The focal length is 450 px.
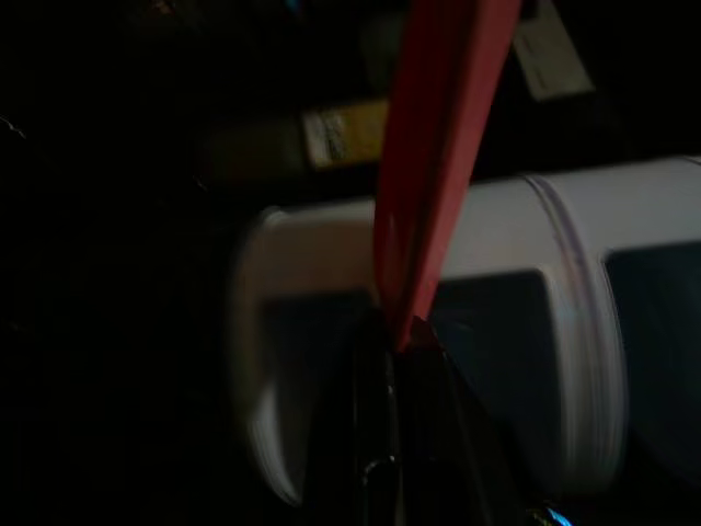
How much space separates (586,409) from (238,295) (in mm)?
208

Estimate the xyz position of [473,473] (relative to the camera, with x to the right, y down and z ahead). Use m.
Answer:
(0.017, 0.031, 0.062)

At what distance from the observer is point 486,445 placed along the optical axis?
0.217 ft

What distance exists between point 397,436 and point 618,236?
239mm

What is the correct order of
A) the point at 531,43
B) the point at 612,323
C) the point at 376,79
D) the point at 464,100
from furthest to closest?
1. the point at 531,43
2. the point at 376,79
3. the point at 612,323
4. the point at 464,100

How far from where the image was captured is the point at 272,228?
314mm

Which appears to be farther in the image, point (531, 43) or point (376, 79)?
point (531, 43)

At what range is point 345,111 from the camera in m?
0.523

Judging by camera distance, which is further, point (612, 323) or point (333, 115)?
point (333, 115)

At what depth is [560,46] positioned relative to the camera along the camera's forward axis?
669mm

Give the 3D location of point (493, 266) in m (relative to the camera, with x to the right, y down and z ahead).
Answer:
(0.082, 0.007, 0.254)

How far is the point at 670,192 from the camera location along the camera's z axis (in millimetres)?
268

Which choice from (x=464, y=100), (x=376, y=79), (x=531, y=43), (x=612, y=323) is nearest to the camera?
(x=464, y=100)

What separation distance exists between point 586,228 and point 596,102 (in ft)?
1.488

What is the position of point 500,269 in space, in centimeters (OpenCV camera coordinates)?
(8.6, 0.8, 25.3)

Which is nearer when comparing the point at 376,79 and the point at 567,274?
the point at 567,274

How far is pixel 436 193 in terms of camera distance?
0.065 m

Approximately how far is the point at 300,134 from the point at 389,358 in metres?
0.482

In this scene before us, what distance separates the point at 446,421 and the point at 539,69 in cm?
70.8

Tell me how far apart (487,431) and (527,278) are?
198 mm

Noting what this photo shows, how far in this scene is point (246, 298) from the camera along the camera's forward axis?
0.901 feet

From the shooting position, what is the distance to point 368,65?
485 millimetres

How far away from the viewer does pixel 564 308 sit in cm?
24.2
